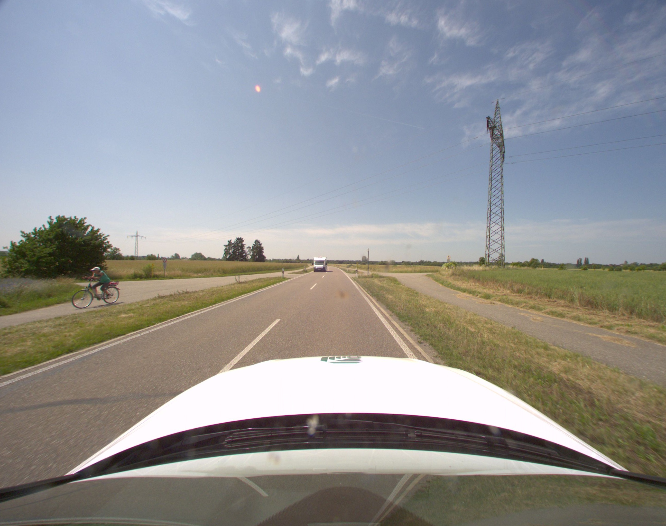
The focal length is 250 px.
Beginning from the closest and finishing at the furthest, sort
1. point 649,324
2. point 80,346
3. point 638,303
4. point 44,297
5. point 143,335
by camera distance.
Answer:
point 80,346 < point 143,335 < point 649,324 < point 638,303 < point 44,297

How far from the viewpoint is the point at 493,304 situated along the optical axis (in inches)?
388

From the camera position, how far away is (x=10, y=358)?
4027mm

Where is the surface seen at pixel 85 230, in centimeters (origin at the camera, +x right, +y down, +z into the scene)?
(-2800, -340, 2768)

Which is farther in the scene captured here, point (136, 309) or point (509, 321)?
point (136, 309)

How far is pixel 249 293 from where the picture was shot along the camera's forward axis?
43.4ft

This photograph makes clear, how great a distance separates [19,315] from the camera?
327 inches

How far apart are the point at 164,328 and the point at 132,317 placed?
2.23 m

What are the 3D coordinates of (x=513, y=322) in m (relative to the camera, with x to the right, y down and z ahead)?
(4.72, 1.62, 6.69)

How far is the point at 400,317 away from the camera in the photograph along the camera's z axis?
6815 mm

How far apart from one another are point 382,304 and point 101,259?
34.9 metres

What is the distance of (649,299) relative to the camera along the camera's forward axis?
7947 millimetres

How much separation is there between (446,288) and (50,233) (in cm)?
3778

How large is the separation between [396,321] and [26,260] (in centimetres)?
3621

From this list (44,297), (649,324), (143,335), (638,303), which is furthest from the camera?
(44,297)

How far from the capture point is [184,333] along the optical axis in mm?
5572

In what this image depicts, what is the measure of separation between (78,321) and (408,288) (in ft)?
45.5

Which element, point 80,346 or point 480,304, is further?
point 480,304

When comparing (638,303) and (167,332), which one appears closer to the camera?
(167,332)

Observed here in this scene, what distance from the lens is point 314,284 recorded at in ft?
59.1

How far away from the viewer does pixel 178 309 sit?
8039 millimetres

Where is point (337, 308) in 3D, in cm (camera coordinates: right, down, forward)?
(0, 156, 834)

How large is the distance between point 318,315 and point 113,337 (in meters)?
4.68
